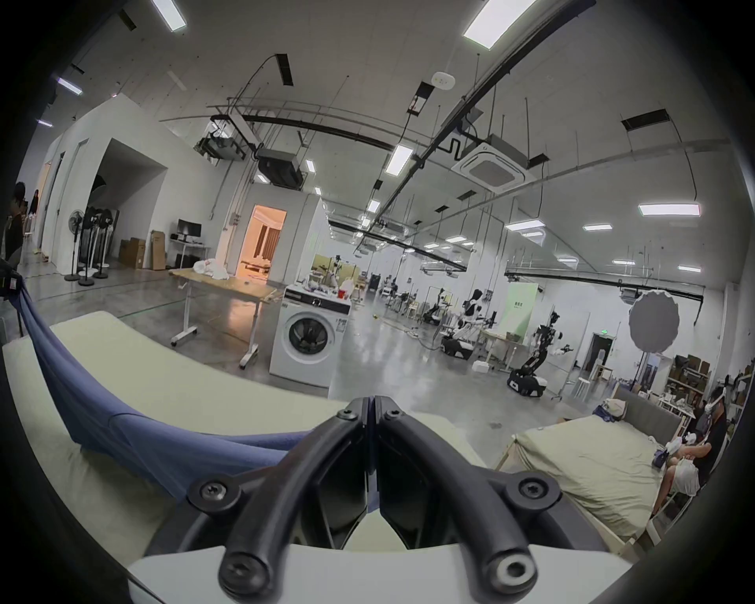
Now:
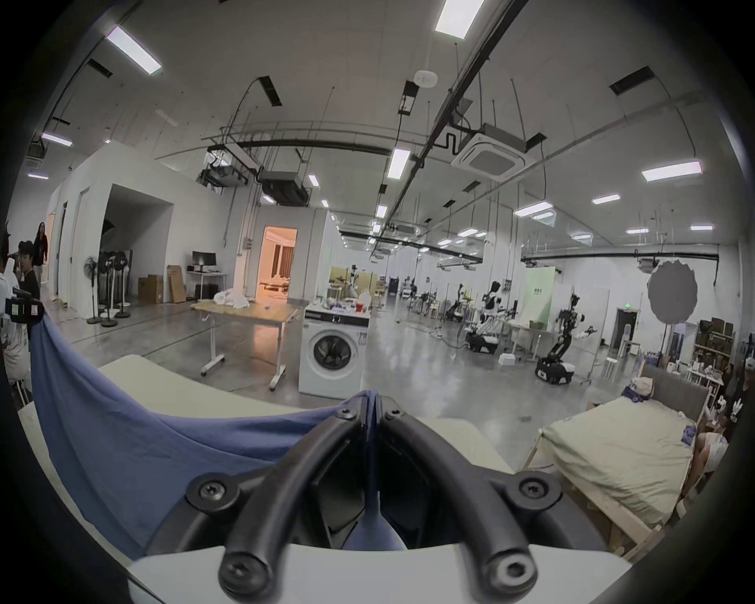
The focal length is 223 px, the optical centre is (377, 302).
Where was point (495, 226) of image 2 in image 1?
[484, 237]
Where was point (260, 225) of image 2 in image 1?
[250, 202]
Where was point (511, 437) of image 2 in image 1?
[480, 443]
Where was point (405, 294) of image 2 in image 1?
[385, 292]
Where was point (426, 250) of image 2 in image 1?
[411, 251]
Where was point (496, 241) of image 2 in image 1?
[483, 252]
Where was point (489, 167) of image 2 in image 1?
[488, 178]
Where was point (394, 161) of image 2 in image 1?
[395, 158]
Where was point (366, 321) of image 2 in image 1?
[346, 308]
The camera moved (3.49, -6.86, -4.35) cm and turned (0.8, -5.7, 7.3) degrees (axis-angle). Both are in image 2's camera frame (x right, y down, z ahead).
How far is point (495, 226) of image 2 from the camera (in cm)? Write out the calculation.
In image 1: (484, 237)
Lens distortion: too large to triangulate
Depth by eye ≈ 621.6 cm
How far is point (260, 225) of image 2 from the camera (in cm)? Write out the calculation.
In image 1: (250, 202)
Lens distortion: too large to triangulate
Depth by eye ≈ 622.3 cm
